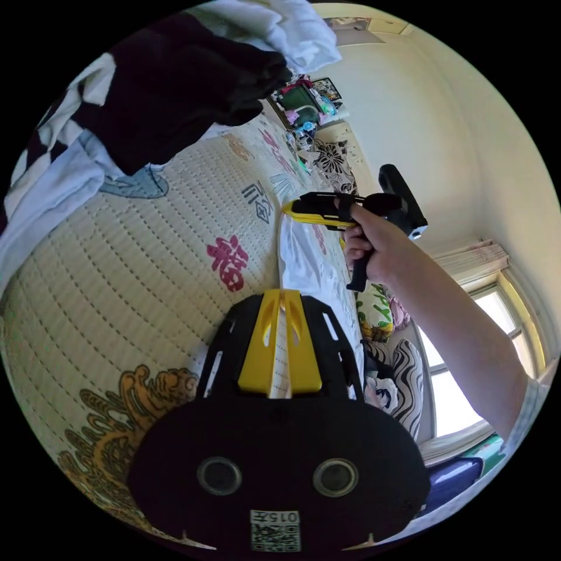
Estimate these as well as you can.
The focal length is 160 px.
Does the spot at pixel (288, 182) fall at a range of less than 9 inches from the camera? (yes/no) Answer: no
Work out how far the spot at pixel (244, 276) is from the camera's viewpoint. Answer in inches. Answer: approx. 5.8 inches
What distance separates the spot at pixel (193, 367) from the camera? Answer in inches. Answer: approx. 3.3 inches
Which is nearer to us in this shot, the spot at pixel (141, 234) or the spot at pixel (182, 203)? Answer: the spot at pixel (141, 234)
